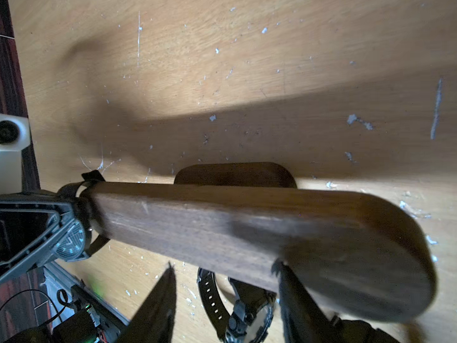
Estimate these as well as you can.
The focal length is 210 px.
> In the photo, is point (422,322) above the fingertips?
no
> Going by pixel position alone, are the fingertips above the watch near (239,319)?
yes
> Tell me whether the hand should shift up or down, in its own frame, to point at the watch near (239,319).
down
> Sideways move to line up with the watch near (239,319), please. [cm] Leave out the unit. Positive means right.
+1.3
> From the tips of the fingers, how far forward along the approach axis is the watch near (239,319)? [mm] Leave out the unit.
33
